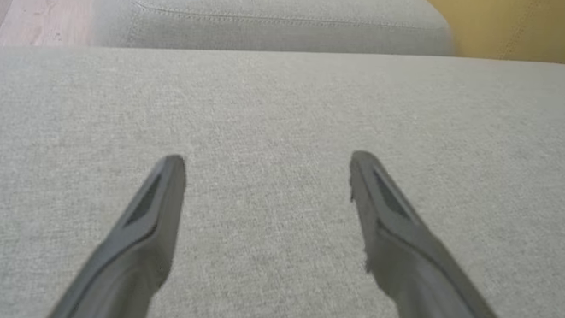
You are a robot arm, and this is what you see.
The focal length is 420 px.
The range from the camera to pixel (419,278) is 7.2 cm.
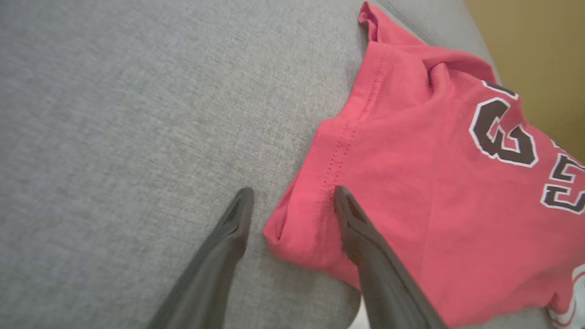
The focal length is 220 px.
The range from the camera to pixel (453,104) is 16.1 cm.
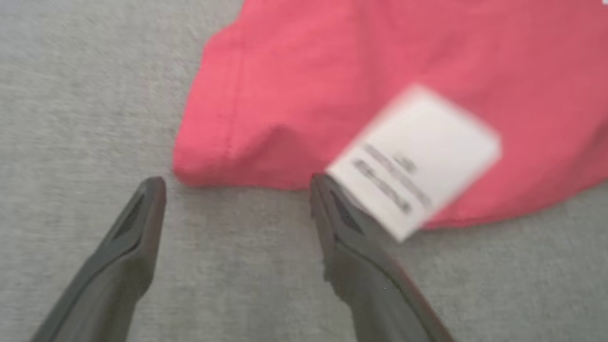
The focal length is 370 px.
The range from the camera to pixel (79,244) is 11.0 cm.
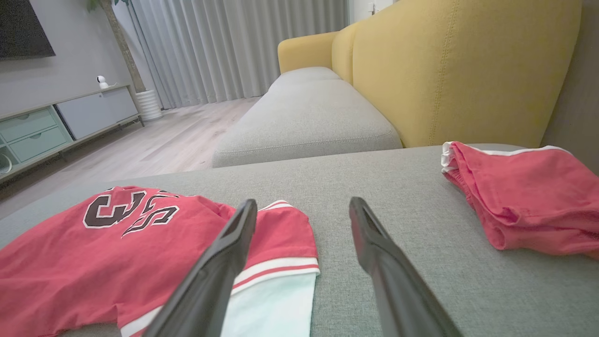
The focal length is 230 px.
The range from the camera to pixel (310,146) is 62.5 cm.
